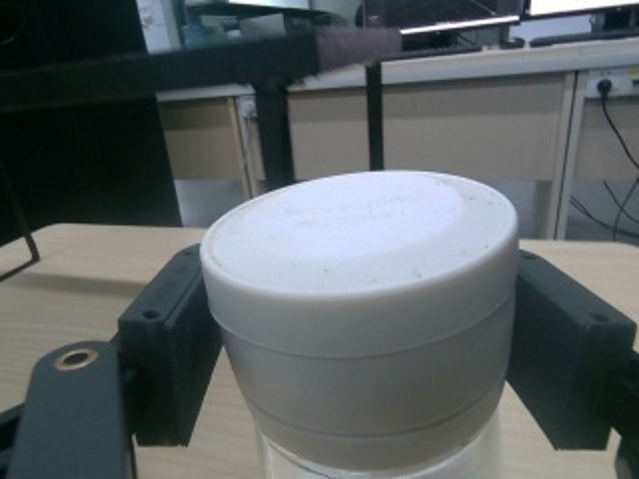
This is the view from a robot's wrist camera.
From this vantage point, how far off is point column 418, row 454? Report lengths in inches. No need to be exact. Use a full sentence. Measured from the camera, point column 418, row 454 is 3 in away.
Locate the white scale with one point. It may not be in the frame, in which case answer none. none
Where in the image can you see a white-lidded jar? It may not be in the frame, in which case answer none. column 360, row 300
